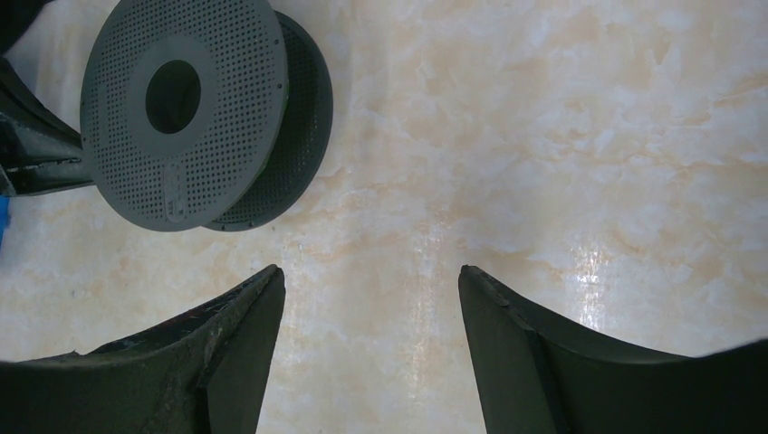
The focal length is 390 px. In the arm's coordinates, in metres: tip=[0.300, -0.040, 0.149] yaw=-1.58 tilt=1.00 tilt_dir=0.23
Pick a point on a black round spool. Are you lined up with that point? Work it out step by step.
Black round spool: pixel (286, 176)
Spot straight below the gripper: (444, 264)
Gap right in the image ~ -0.130 m
Gap up in the image ~ 0.071 m
Image right, in the arm's axes = (cos(yaw), sin(yaw)) = (cos(-1.58), sin(-1.58)) = (-0.009, -1.000)
Image up, in the arm's axes = (-sin(yaw), cos(yaw)) = (1.000, -0.009)
Move = gap right * image right + gap up * image up = -0.130 * (-0.009, -1.000) + 0.071 * (1.000, -0.009) = (0.072, 0.129) m
Target = tip + move = (0.300, -0.040) + (0.072, 0.129) = (0.372, 0.089) m
Length of the move = sqrt(0.072**2 + 0.129**2) = 0.148 m
Lined up (within 0.02 m)? 0.148 >= 0.02, so no
